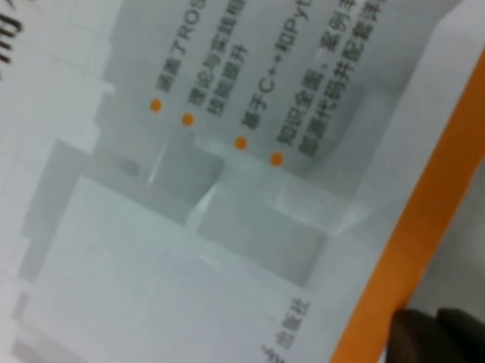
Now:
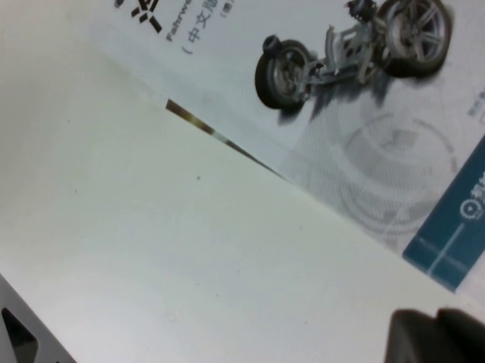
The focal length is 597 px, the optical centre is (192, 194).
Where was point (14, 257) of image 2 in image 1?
out of view
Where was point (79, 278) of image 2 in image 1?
out of view
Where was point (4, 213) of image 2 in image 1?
out of view
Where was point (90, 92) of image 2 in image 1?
out of view
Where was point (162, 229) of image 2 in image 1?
out of view
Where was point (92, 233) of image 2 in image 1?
out of view
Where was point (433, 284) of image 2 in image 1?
out of view
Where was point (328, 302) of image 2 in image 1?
out of view
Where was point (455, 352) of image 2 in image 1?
on the gripper
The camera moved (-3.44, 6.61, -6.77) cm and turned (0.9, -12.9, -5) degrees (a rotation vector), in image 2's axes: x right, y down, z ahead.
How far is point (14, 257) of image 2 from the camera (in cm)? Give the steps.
Match in image 1: out of view, so can't triangulate
Estimated depth ≈ 35.9 cm
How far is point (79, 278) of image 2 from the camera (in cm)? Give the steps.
Match in image 1: out of view, so can't triangulate
Estimated depth ≈ 33.3 cm
